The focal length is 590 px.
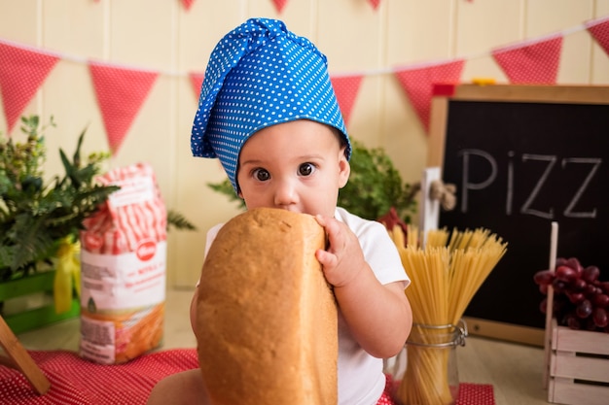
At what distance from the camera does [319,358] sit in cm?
65

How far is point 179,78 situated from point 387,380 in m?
1.06

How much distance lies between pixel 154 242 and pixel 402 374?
23.4 inches

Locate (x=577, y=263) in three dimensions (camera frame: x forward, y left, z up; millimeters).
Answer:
(1152, -534, -120)

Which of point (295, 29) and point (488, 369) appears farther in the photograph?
point (295, 29)

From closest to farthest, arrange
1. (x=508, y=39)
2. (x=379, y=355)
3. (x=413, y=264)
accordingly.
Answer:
(x=379, y=355)
(x=413, y=264)
(x=508, y=39)

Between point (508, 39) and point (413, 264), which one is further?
point (508, 39)

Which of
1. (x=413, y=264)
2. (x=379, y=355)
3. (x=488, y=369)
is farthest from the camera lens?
(x=488, y=369)

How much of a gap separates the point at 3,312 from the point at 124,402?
484 millimetres

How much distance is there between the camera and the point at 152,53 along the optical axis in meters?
1.72

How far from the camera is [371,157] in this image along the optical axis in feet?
4.82

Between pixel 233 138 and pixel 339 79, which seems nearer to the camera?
pixel 233 138

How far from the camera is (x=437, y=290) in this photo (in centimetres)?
105

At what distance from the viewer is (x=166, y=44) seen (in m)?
1.72

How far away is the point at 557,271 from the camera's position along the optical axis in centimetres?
114

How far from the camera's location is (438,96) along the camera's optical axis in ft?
4.83

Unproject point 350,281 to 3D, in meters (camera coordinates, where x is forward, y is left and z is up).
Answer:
(0.74, -0.06, -0.10)

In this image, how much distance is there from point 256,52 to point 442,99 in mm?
723

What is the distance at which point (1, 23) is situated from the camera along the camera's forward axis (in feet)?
5.35

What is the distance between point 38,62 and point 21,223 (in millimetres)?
595

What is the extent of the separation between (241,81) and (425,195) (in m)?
0.65

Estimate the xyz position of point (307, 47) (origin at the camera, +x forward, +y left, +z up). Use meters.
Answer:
(0.92, -0.01, 0.24)

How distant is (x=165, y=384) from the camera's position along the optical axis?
2.66ft
